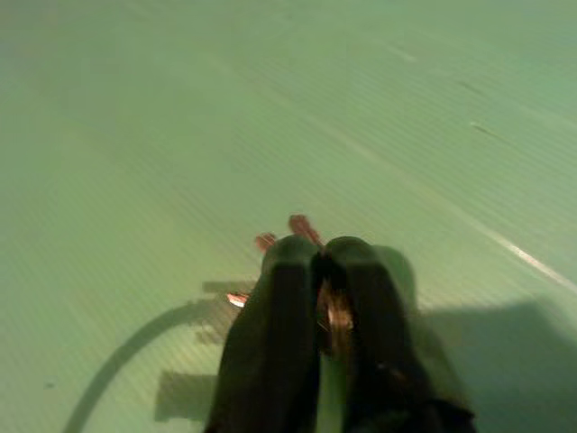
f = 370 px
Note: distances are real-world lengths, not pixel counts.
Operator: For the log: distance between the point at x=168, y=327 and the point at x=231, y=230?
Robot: ~1.6 inches
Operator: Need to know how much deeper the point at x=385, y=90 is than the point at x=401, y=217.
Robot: ~0.9 inches
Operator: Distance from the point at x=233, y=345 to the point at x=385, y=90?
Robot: ~5.0 inches
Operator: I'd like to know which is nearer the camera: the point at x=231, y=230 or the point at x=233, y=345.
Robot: The point at x=233, y=345
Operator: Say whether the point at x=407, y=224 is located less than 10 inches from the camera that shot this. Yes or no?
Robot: Yes
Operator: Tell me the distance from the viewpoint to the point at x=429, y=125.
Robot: ~5.7 inches
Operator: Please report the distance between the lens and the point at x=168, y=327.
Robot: ~5.0 inches
